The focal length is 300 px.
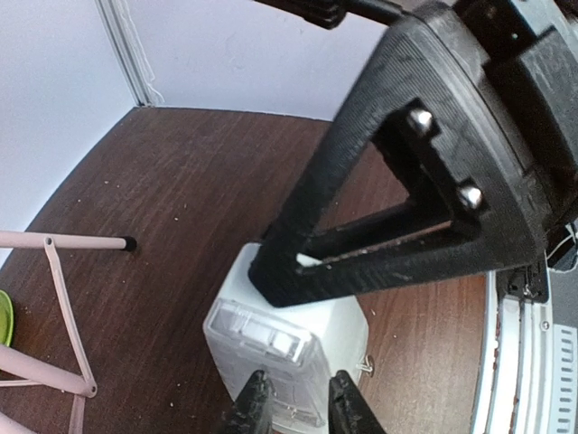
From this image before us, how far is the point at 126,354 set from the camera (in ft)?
0.898

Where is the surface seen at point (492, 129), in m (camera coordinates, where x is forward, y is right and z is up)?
(0.054, 0.042, 0.021)

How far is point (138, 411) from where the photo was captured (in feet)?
0.779

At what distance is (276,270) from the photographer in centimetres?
8.6

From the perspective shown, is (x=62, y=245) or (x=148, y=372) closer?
(x=62, y=245)

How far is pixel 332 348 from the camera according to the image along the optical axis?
9.7 cm

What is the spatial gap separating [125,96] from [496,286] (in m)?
0.784

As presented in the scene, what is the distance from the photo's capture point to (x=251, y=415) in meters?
0.066

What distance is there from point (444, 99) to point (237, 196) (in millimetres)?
357

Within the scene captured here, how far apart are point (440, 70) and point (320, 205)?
4.3 centimetres

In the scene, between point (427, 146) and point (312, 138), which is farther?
point (312, 138)

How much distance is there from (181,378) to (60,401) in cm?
17.0

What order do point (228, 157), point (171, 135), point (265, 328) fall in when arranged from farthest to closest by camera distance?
point (171, 135)
point (228, 157)
point (265, 328)

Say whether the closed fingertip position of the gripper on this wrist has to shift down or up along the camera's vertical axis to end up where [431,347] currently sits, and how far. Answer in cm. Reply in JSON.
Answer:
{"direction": "down", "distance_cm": 6.4}

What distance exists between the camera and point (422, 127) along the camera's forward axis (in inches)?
2.40

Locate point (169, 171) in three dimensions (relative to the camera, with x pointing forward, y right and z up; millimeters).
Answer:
(440, -198, 85)

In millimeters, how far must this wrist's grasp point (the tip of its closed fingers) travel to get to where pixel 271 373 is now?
10

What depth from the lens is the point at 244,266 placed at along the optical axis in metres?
0.101

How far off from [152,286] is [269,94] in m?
0.416

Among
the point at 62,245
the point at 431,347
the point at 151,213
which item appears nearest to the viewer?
the point at 62,245

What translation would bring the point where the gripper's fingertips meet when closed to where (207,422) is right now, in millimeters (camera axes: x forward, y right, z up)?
(140, -84, -128)

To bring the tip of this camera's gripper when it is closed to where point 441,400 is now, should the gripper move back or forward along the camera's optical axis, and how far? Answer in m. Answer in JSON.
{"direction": "forward", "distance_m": 0.133}

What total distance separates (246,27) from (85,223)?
423 millimetres

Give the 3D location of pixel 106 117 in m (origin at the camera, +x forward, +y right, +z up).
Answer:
(0.555, -0.423, 0.241)

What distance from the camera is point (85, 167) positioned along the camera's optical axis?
48.0 cm

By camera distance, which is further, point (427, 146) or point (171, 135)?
point (171, 135)

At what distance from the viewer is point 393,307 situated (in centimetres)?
28.7
